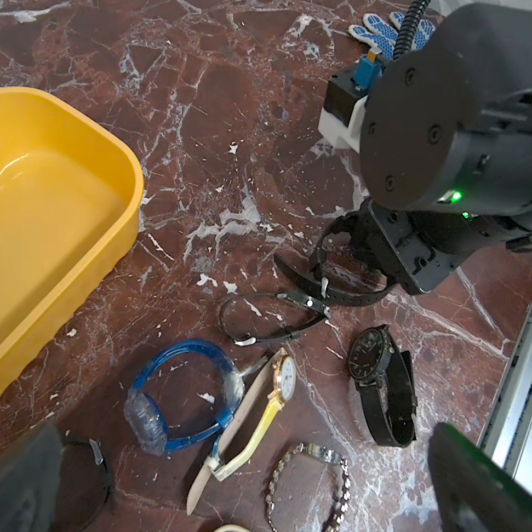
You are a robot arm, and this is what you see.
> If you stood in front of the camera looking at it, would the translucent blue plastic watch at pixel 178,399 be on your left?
no
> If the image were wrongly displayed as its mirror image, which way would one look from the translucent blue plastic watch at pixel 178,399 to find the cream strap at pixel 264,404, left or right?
left
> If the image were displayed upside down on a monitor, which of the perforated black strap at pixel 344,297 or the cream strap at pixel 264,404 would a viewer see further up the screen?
the cream strap
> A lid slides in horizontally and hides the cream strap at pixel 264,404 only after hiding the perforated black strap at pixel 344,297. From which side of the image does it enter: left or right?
right
